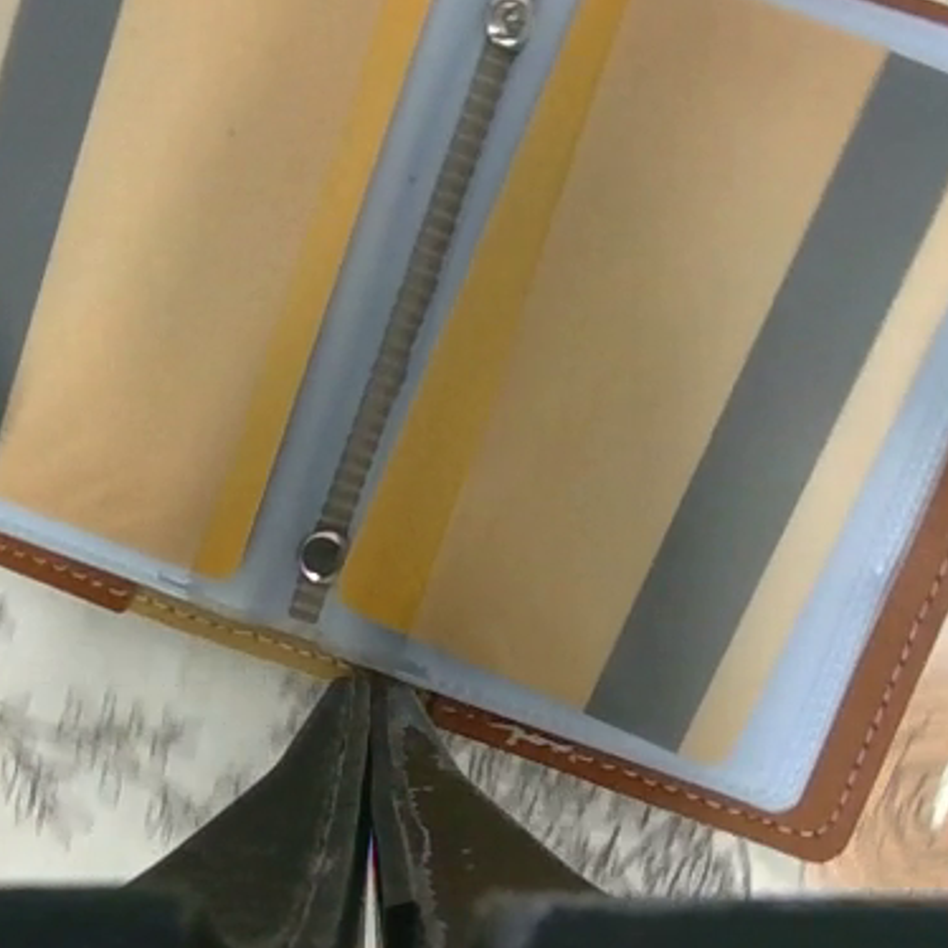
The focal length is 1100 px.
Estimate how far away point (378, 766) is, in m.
0.11
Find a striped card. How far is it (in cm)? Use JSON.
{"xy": [759, 181], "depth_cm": 12.8}
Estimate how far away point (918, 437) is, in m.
0.13
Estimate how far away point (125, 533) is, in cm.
14.3
